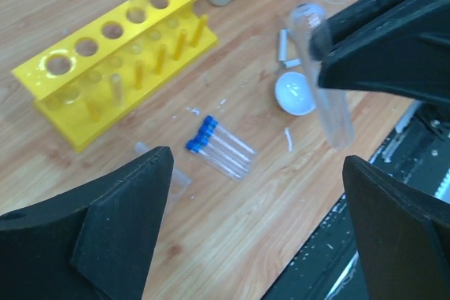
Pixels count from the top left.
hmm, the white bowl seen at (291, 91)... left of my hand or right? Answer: Right
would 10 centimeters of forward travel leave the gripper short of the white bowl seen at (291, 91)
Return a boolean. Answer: True
